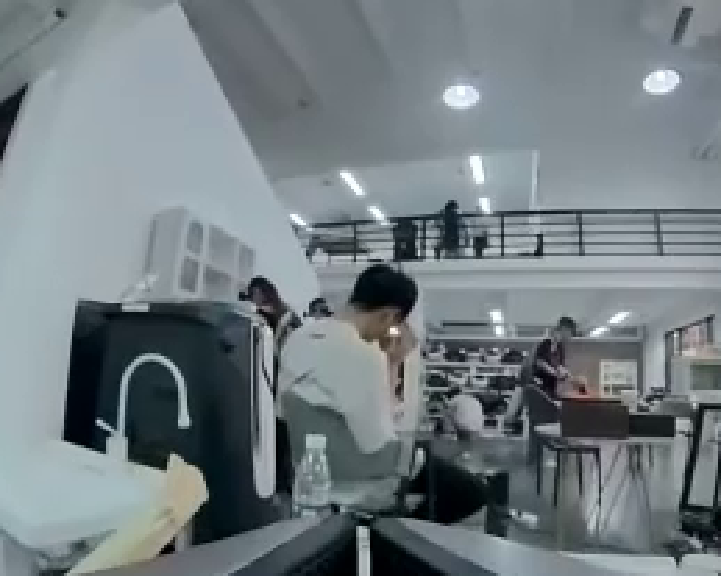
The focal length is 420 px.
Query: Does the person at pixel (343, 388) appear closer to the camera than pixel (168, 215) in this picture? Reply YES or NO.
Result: YES.
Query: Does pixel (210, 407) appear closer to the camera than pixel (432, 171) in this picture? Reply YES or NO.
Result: YES.
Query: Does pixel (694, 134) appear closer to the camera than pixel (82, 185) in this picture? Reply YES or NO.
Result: NO.
